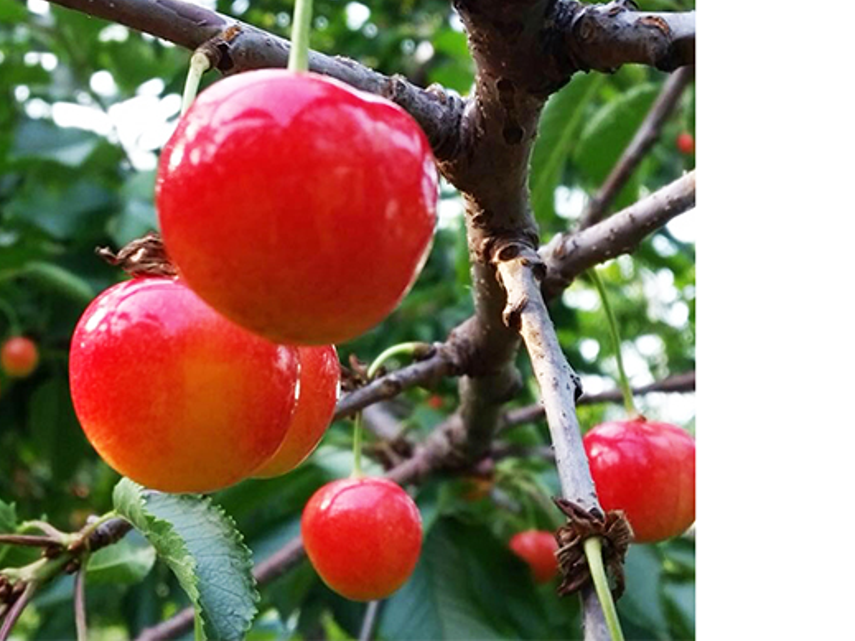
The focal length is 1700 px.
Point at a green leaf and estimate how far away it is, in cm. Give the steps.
Pixel: (196, 554)
Opposite edges: (126, 478), (251, 625)
Apparent size = sqrt((251 - 126)^2 + (625 - 478)^2) = 193 px
True size ≈ 2.6 cm
Distance = focal length * true size / apparent size = 1700 * 2.6 / 193 = 22.9 cm
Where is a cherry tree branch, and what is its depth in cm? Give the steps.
Pixel: (638, 145)
Opposite edges: (584, 228), (689, 68)
Apparent size = sqrt((689 - 584)^2 + (228 - 68)^2) = 191 px
True size ≈ 4.3 cm
Distance = focal length * true size / apparent size = 1700 * 4.3 / 191 = 38.3 cm
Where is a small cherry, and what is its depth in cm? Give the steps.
Pixel: (178, 388)
Opposite edges: (78, 327), (277, 449)
Apparent size = sqrt((277 - 78)^2 + (449 - 327)^2) = 233 px
True size ≈ 2.5 cm
Distance = focal length * true size / apparent size = 1700 * 2.5 / 233 = 18.2 cm
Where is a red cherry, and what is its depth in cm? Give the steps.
Pixel: (297, 205)
Opposite edges: (172, 135), (419, 271)
Apparent size = sqrt((419 - 172)^2 + (271 - 135)^2) = 282 px
True size ≈ 2.6 cm
Distance = focal length * true size / apparent size = 1700 * 2.6 / 282 = 15.7 cm
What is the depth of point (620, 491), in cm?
22.9
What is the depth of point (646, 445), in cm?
23.2
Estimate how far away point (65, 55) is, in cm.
51.6
